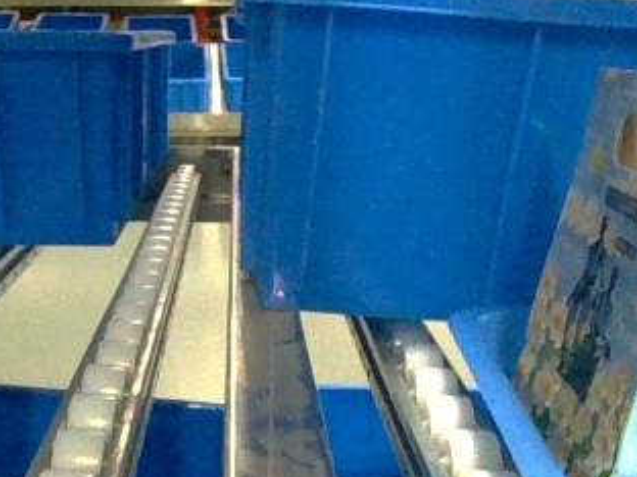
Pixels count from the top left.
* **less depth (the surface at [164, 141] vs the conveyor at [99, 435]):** The conveyor at [99, 435]
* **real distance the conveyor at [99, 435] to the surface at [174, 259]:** 0.330 meters
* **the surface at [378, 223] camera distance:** 0.442 meters
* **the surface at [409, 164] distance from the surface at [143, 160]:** 0.436 meters
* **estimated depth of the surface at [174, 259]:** 0.683 meters
